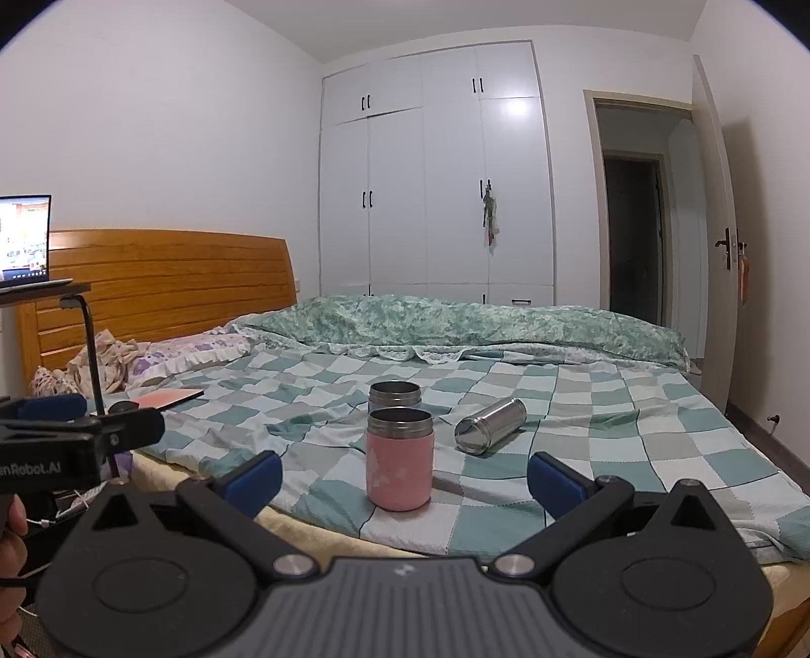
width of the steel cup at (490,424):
61 mm
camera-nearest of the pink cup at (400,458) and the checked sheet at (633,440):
The pink cup
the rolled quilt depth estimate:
1321 mm
